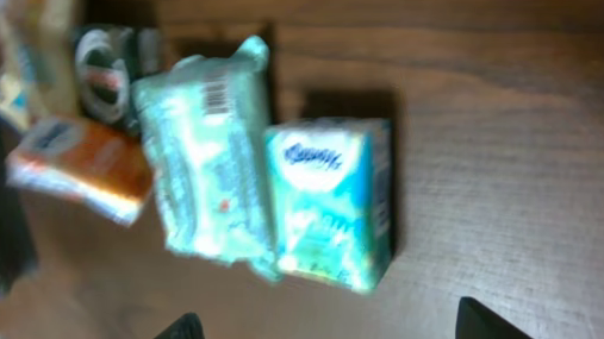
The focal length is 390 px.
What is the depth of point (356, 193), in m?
0.158
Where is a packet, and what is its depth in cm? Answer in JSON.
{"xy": [75, 161], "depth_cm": 22.4}
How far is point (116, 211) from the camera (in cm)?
23.7
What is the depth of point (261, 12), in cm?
19.1
